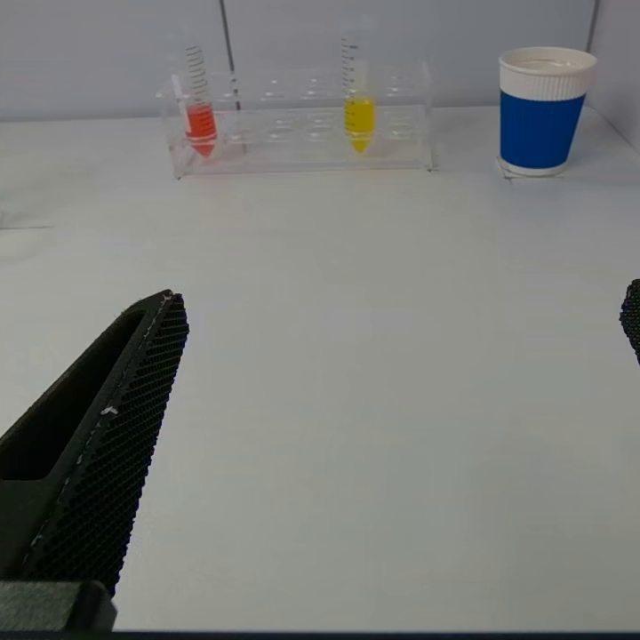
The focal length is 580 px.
Any idea how wide the blue-and-white paper cup at <547, 72> is, in mm? Reply in plain English.

The blue-and-white paper cup at <547, 72> is roughly 63 millimetres across.

What's the physical length of the blue-and-white paper cup at <547, 72>, in mm? Reply in plain English.

The true length of the blue-and-white paper cup at <547, 72>, not its pixel size, is 108 millimetres.

Need depth of the blue-and-white paper cup at <547, 72> from the camera. Use mm. Reply in plain English.

The distance between the lens and the blue-and-white paper cup at <547, 72> is 443 millimetres.

